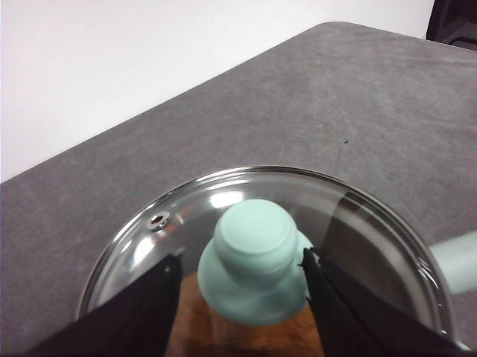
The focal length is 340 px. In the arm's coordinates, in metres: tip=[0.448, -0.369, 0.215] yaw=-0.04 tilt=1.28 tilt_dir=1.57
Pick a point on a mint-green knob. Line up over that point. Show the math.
Mint-green knob: at (253, 253)
Going straight down, the gripper lands at: (246, 260)
Error right in the picture ≈ 0.003 m
Error up in the picture ≈ -0.004 m
Picture right, in the arm's axes = (cos(yaw), sin(yaw)) = (cos(-0.04), sin(-0.04)) = (0.999, -0.040)
Picture up, in the arm's axes = (-sin(yaw), cos(yaw)) = (0.040, 0.999)
Move = error right * picture right + error up * picture up = 0.003 * (0.999, -0.040) + (-0.004) * (0.040, 0.999) = (0.003, -0.004) m
Target = tip + move = (0.448, -0.369) + (0.003, -0.004) = (0.451, -0.373) m
Length of the move = sqrt(0.003^2 + (-0.004)^2) = 0.005 m
Lined up before moving (within 0.02 m)? 0.005 < 0.02, so yes
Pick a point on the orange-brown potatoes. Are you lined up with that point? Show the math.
Orange-brown potatoes: at (190, 313)
Going straight down, the gripper lands at: (246, 260)
Error right in the picture ≈ -0.030 m
Error up in the picture ≈ 0.005 m (as if seen from straight overhead; perspective puts the point's pixel below the landing spot)
Picture right, in the arm's axes = (cos(yaw), sin(yaw)) = (cos(-0.04), sin(-0.04)) = (0.999, -0.040)
Picture up, in the arm's axes = (-sin(yaw), cos(yaw)) = (0.040, 0.999)
Move = error right * picture right + error up * picture up = -0.030 * (0.999, -0.040) + 0.005 * (0.040, 0.999) = (-0.030, 0.006) m
Target = tip + move = (0.448, -0.369) + (-0.030, 0.006) = (0.418, -0.363) m
Length of the move = sqrt((-0.030)^2 + 0.006^2) = 0.031 m
Lined up (within 0.02 m)? 0.031 >= 0.02, so no
